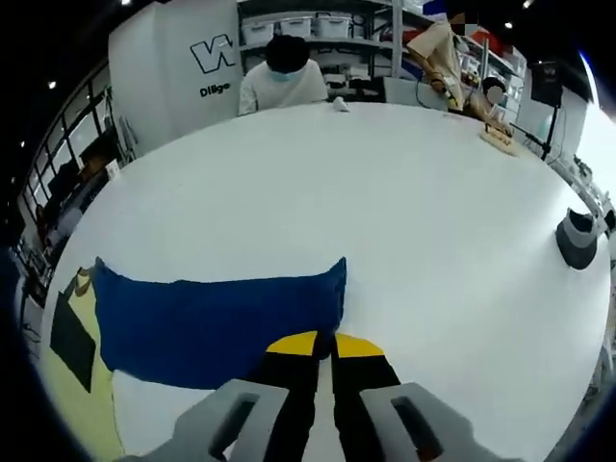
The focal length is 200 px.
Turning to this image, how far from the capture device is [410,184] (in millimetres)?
292

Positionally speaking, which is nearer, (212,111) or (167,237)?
(167,237)

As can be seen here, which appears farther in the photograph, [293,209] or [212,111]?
[212,111]

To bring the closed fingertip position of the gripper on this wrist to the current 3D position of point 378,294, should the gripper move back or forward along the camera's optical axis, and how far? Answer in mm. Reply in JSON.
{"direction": "forward", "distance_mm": 50}

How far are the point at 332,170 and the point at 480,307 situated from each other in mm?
290

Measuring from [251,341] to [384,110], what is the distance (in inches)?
33.73

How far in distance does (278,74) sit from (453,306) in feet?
3.853

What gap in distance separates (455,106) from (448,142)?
0.896m

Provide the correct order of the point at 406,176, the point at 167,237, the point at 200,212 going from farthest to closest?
the point at 406,176 > the point at 200,212 > the point at 167,237

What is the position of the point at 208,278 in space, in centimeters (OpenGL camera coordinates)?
(-12.1, -4.2, -19.6)

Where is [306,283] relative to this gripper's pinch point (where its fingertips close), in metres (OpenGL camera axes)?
(-0.022, 0.018, -0.045)

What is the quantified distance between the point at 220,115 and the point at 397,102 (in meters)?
2.034

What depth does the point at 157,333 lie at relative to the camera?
142 millimetres

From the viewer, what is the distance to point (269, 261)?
20.9 cm

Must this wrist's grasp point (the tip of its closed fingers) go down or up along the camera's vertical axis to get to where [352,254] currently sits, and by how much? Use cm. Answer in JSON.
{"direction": "up", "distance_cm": 4.1}

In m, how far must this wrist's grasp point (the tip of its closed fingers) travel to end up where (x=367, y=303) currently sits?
0.054

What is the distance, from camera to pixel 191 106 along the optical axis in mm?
1646

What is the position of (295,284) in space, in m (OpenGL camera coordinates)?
(-0.020, -0.039, -0.175)

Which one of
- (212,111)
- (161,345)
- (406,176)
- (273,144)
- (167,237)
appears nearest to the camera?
(161,345)

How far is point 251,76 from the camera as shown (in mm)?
786

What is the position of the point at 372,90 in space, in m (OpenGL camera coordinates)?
(0.555, 1.540, -1.627)

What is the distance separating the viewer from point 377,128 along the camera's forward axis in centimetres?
48.1

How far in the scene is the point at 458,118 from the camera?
73.2 centimetres

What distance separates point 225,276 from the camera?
19.8cm

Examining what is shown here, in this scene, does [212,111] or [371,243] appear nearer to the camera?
[371,243]

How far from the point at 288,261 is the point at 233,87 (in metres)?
2.504

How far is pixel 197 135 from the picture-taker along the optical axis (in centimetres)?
61.5
